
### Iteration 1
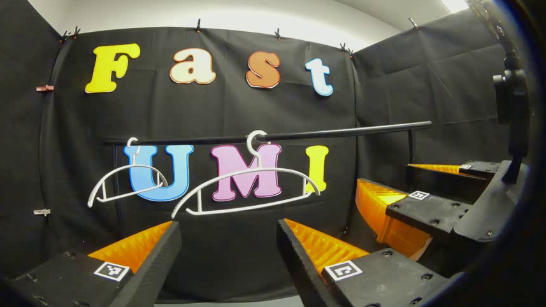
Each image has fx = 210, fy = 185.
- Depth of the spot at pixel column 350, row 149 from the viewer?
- The spot at pixel column 350, row 149 sits 47.6 inches from the camera.
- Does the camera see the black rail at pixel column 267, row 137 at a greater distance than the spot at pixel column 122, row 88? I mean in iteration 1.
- no
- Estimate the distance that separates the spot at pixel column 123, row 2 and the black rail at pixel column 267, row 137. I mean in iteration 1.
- Measured in 3D, the distance from the spot at pixel column 123, row 2 to the black rail at pixel column 267, row 137 is 74.9 inches.

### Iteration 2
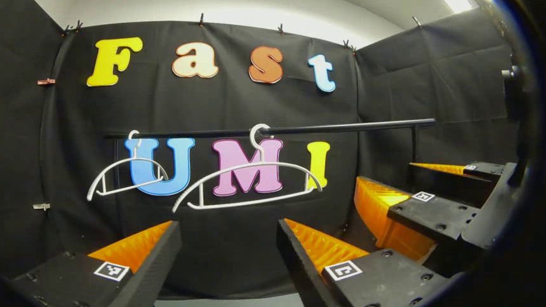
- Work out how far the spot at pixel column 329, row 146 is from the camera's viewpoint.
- The scene depth at the spot at pixel column 329, row 146 is 45.2 inches.
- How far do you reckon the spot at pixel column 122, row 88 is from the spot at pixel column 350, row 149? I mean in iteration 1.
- Taking depth into account, the spot at pixel column 122, row 88 and the spot at pixel column 350, row 149 are 52.7 inches apart.
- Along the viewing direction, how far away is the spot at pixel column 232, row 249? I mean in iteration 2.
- The scene depth at the spot at pixel column 232, row 249 is 37.6 inches.
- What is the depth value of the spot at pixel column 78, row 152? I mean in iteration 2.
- The distance from the camera to the spot at pixel column 78, row 152 is 25.4 inches.
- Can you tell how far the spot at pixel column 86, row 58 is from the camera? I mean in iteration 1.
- The camera sees the spot at pixel column 86, row 58 at a depth of 24.6 inches.
